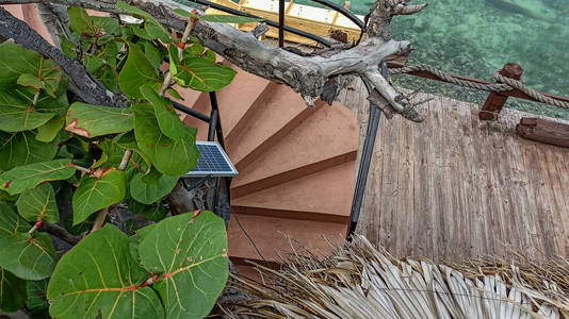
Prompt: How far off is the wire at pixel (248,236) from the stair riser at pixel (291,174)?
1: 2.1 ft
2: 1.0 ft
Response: 1: 2.1 ft

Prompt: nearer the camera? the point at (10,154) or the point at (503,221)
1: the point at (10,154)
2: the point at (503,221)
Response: 1: the point at (10,154)

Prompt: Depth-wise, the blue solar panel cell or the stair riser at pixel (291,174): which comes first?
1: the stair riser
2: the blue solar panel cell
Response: 2: the blue solar panel cell

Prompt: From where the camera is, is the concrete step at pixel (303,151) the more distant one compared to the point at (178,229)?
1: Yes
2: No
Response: 1: Yes

